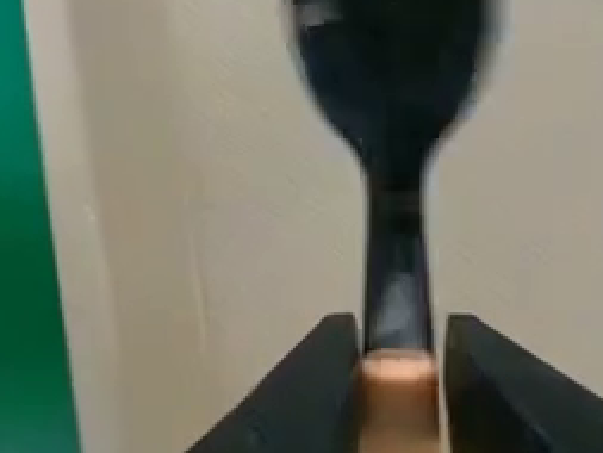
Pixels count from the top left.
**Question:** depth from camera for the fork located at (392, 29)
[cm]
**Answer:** 9.6 cm.

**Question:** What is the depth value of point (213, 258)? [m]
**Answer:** 0.170 m.

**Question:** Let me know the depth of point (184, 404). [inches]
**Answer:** 6.6 in.

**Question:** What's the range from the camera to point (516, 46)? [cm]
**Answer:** 16.6 cm.

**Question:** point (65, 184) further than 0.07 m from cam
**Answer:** Yes.

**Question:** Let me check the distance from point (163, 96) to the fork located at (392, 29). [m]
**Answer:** 0.086 m.

